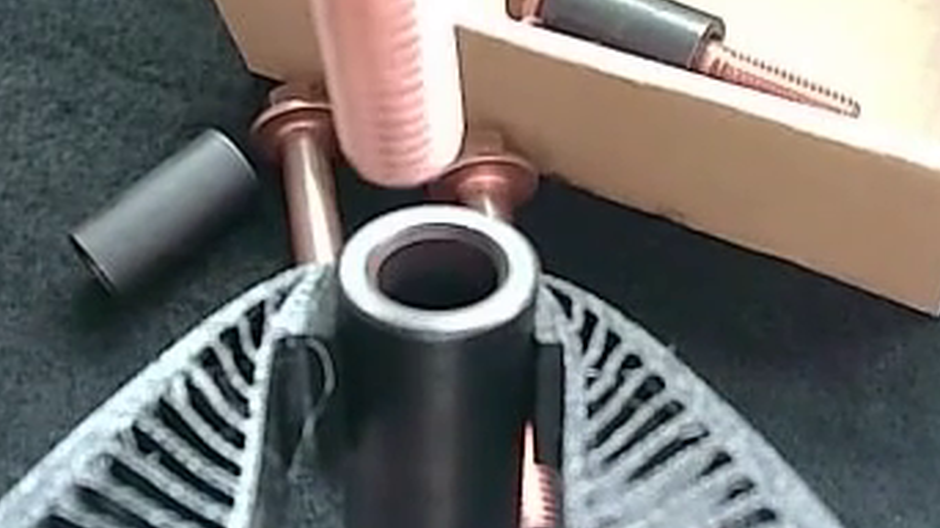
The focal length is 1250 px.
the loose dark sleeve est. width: 1.8cm.
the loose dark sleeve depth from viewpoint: 25.2cm.
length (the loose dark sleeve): 3.8cm.
